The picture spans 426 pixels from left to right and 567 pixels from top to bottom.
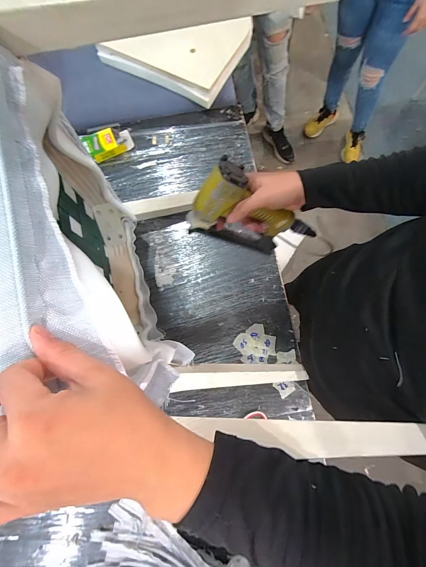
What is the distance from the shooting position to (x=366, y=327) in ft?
1.116

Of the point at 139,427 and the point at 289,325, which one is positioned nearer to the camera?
the point at 139,427

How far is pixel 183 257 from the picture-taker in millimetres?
771

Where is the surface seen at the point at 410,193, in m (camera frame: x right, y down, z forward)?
(0.270, -0.123, 0.364)

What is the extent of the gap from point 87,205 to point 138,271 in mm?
197

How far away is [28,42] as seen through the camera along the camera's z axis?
278 millimetres

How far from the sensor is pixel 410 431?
0.266m

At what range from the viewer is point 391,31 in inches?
43.35

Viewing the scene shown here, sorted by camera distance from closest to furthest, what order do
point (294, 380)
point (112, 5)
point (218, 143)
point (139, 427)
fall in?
point (139, 427) → point (112, 5) → point (294, 380) → point (218, 143)

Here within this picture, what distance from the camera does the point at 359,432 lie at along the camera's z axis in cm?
27.0

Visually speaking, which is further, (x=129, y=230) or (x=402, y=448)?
(x=129, y=230)

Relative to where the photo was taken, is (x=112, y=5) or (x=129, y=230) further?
(x=129, y=230)

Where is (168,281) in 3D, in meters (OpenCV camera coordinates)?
(-0.121, -0.007, 0.755)

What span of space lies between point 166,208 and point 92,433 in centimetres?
64.4

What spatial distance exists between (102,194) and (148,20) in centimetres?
38.8

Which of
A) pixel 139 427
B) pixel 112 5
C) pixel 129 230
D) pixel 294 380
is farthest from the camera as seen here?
pixel 129 230

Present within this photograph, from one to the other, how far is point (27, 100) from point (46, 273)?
187 millimetres

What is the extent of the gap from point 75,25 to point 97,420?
1.204 feet

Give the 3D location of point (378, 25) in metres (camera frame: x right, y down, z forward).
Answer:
(0.679, -1.061, 1.076)

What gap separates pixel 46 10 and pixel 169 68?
2.438ft

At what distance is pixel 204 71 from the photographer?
35.41 inches

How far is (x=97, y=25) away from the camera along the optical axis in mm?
275

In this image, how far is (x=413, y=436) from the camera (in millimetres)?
264
